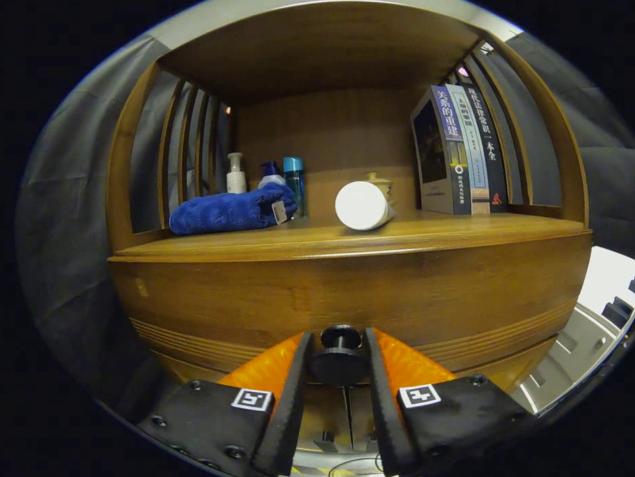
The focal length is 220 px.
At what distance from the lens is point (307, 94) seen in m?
0.504

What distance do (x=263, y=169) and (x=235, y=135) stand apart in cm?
16.3

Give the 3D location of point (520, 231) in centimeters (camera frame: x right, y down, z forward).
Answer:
(17.2, -0.9, 13.1)

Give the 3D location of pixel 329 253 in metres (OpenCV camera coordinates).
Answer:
(0.009, 0.012, 0.157)

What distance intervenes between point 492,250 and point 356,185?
128 mm

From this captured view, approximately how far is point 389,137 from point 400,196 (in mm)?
180

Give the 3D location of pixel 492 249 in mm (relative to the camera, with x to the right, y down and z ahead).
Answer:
(140, 9, 139)

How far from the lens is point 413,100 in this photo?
45.5cm

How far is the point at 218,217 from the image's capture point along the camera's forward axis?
307 millimetres

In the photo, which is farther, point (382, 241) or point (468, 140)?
point (468, 140)

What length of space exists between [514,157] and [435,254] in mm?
314

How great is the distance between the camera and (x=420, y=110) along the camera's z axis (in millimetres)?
355

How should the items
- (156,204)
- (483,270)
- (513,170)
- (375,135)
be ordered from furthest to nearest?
1. (375,135)
2. (156,204)
3. (513,170)
4. (483,270)

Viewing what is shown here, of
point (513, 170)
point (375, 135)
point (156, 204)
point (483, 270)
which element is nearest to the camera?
point (483, 270)

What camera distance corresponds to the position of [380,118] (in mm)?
485

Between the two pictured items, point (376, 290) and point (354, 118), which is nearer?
point (376, 290)

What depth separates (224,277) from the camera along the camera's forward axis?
0.555 ft

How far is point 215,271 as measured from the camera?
0.558ft

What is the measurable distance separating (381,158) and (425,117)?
7.13 inches

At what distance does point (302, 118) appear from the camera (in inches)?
20.47

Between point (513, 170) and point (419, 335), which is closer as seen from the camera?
point (419, 335)

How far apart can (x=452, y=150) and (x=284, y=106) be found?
476 millimetres

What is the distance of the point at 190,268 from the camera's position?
17.9 cm
